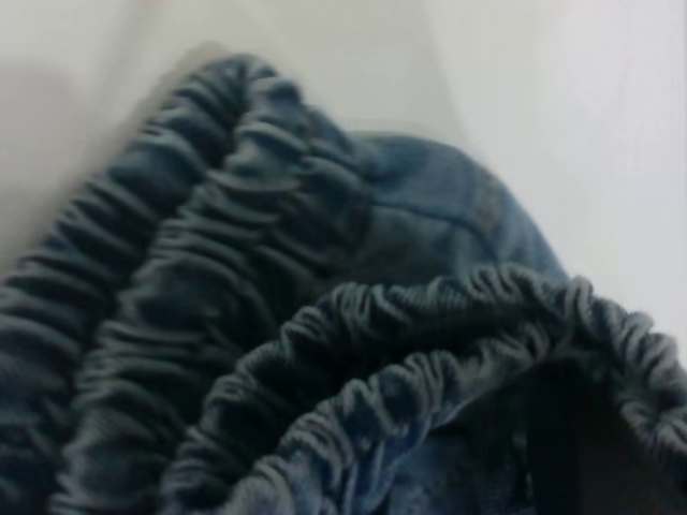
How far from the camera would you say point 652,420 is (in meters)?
0.105

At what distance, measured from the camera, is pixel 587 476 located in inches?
3.53

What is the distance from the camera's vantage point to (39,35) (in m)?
0.140

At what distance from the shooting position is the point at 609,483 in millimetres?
88

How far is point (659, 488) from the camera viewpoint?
8.8 centimetres

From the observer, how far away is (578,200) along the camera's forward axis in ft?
0.776

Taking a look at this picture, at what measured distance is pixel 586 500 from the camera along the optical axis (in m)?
0.084

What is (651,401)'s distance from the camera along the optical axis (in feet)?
0.365

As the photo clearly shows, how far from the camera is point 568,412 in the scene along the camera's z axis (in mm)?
108
